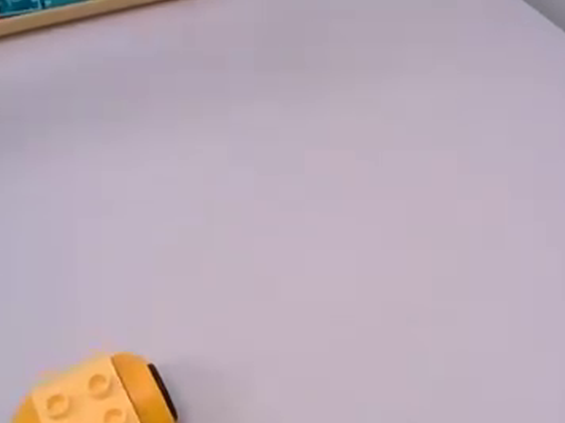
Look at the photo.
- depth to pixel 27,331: 297 mm.
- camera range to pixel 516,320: 295 mm.
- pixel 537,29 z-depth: 471 mm.
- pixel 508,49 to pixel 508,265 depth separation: 133 mm.
